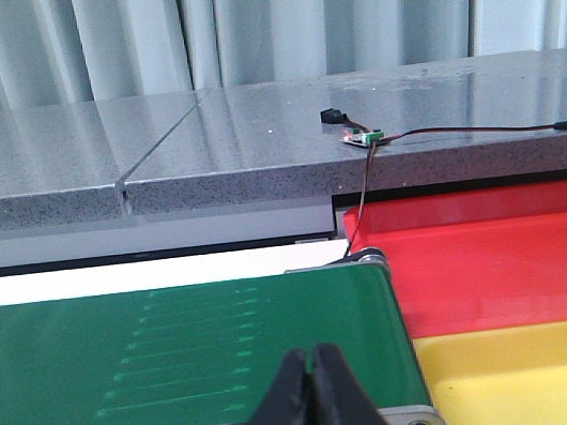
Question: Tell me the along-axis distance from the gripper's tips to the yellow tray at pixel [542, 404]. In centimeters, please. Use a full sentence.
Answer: Measured along the approach axis, the fingertips are short of the yellow tray at pixel [542, 404] by 18.8 centimeters.

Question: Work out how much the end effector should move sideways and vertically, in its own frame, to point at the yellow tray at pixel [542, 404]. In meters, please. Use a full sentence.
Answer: Aligning the claw with the yellow tray at pixel [542, 404] in the tool frame takes 0.148 meters to the right and 0.145 meters down.

